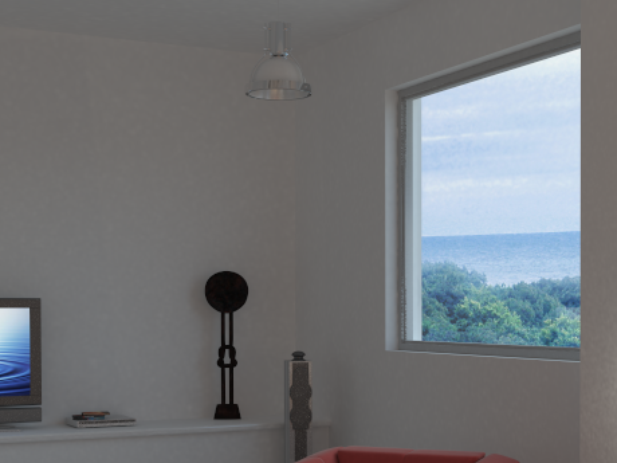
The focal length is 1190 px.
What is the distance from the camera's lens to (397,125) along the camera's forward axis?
834 cm

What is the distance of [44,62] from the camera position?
8.84 m

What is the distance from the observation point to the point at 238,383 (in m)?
9.31

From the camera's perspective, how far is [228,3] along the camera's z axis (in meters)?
8.03

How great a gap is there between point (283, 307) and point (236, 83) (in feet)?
5.89

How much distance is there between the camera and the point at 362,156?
8.58 meters

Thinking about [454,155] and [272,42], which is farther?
[454,155]

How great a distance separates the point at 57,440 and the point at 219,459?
3.90 ft

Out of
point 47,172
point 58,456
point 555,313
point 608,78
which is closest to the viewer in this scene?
point 608,78

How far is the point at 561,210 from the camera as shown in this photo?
21.9ft

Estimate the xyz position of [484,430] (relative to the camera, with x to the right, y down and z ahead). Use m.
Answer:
(1.06, 1.19, 7.05)

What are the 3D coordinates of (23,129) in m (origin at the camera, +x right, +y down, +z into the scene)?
(-2.04, -0.72, 8.74)

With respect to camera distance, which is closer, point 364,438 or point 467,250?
point 467,250

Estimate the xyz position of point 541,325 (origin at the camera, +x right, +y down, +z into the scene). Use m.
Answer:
(1.34, 0.54, 6.79)

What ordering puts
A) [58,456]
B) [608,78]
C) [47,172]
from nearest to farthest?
[608,78], [58,456], [47,172]

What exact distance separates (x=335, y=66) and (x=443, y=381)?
8.97 feet

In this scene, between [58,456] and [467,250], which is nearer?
[467,250]

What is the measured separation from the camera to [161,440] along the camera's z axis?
8401 mm

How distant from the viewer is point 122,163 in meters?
9.04

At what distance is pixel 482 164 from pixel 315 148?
2.15 metres

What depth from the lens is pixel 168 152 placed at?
30.2 feet

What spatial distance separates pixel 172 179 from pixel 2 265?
4.72 feet

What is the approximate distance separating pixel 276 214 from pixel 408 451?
367 centimetres
